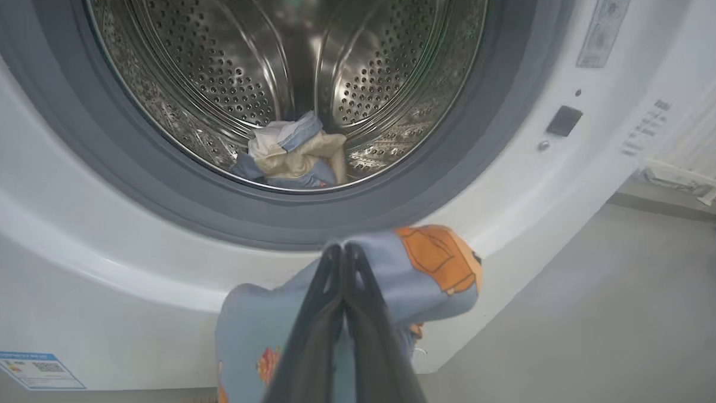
Estimate the distance between the camera and pixel (x=43, y=282). Answer: approximately 23.0 centimetres
Estimate the distance between the camera and the grey gasket @ (x=149, y=182). Answer: approximately 21.6 centimetres
Estimate the distance between the camera and pixel (x=563, y=139). Answer: approximately 25.2 centimetres
Estimate the distance between the camera and pixel (x=43, y=197). Answer: approximately 20.2 centimetres
Estimate the distance between the camera and pixel (x=195, y=120). Answer: approximately 49.6 centimetres
